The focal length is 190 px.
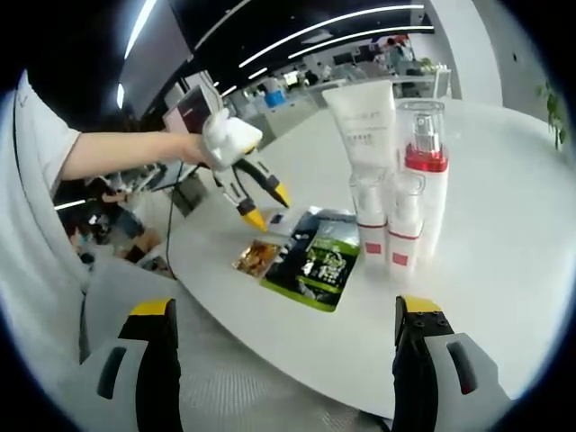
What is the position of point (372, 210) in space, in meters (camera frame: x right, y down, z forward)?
(0.068, -0.005, 0.139)

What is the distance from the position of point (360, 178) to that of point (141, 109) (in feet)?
3.21

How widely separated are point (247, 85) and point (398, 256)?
195.65 inches

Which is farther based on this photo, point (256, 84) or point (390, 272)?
point (256, 84)

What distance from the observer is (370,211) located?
0.461 ft

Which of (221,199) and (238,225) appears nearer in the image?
(238,225)

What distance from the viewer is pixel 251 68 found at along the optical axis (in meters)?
3.52

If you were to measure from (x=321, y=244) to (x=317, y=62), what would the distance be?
481.9 cm

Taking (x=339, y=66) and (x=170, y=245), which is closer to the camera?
(x=170, y=245)

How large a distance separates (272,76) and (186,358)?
5.02 metres

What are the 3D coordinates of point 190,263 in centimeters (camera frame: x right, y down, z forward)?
(-20.4, 10.0, 36.9)

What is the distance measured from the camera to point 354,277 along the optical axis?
204 millimetres

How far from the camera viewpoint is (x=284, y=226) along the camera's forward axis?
332mm

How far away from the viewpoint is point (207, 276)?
312 mm

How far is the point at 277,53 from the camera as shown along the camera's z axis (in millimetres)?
3256

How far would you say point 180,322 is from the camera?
0.826 feet

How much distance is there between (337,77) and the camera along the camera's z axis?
11.311ft

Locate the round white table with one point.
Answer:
(504, 234)
